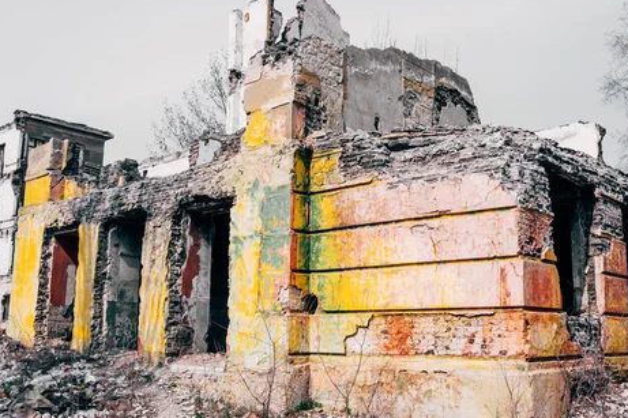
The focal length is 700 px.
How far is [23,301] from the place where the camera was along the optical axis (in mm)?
14250

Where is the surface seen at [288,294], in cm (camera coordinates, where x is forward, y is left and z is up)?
(909, 33, -111)

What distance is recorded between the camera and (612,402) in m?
7.98

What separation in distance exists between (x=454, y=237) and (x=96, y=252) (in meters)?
7.31

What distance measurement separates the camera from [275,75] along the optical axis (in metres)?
10.1

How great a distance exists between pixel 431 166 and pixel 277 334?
2919mm

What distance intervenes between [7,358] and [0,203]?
61.5ft

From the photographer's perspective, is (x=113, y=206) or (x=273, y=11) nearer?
(x=113, y=206)

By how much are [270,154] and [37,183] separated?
24.7 feet

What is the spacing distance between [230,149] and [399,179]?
3172mm

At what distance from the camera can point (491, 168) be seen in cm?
770

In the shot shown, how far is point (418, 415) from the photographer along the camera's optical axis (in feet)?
25.6

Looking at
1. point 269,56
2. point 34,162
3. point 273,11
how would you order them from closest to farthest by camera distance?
point 269,56 → point 34,162 → point 273,11

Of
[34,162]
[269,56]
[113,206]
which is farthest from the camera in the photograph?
[34,162]

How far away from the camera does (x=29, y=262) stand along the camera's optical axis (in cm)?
1444

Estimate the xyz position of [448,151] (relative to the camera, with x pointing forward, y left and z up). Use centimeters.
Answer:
(824, -159, 68)

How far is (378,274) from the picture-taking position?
8601mm

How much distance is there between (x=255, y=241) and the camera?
31.5ft

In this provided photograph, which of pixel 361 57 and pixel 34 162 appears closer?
pixel 361 57

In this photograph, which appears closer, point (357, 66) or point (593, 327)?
point (593, 327)

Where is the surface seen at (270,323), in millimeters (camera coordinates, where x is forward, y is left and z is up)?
(9158, 567, -1492)

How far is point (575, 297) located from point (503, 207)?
2.31 meters

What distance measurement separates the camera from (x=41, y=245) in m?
14.2
